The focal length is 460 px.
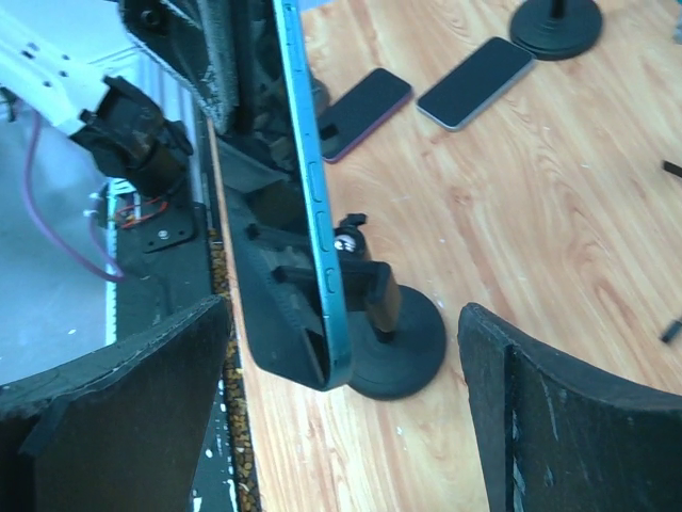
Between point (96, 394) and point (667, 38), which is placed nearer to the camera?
point (96, 394)

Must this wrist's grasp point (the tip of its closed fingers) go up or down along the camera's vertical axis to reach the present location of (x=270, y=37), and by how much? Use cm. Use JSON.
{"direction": "up", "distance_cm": 8.2}

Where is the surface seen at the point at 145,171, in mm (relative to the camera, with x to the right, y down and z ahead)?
(-226, -98, 537)

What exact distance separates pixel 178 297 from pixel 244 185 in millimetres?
401

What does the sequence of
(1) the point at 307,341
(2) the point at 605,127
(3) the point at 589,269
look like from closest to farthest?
(1) the point at 307,341 → (3) the point at 589,269 → (2) the point at 605,127

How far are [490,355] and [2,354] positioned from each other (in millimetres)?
622

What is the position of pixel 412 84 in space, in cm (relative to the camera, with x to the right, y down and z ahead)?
(9.3, -22.1, 58.5)

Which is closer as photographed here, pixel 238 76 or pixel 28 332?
pixel 238 76

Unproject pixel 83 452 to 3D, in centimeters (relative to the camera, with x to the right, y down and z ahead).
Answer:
(-4.1, 3.1, 7.4)

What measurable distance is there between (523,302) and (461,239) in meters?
0.090

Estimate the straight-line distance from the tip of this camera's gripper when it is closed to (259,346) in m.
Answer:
0.037

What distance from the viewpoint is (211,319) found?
134mm

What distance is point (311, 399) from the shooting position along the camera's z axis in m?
0.440

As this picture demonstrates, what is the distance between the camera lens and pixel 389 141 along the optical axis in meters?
0.555

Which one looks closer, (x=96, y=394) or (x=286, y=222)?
(x=96, y=394)

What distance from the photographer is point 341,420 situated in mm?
425

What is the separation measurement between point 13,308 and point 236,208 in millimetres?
553

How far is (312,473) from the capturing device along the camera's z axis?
411 mm

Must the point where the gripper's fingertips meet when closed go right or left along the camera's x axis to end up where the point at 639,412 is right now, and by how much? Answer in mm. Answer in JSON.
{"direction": "right", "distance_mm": 35}

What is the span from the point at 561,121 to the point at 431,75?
0.571ft

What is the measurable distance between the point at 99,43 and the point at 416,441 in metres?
0.760

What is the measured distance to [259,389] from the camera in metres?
0.456

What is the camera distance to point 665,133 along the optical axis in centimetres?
47.1

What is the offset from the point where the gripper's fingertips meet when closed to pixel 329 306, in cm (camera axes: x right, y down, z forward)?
(-0.3, -0.3, -1.8)

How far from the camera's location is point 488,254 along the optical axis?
0.460 meters

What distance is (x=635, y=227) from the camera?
43.5 cm

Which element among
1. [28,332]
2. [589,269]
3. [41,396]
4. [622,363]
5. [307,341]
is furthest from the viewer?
[28,332]
